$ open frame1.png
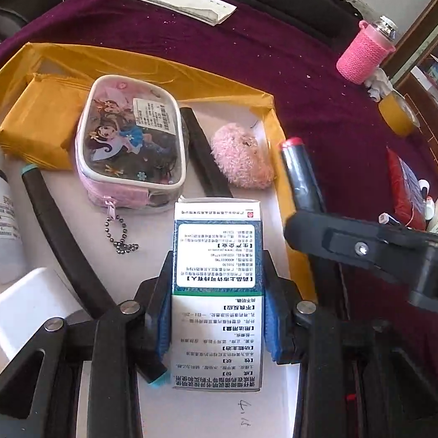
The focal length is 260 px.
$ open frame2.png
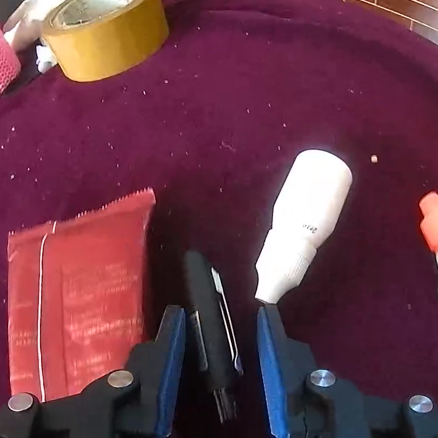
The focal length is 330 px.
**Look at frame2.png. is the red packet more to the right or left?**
Left

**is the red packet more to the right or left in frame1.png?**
Right

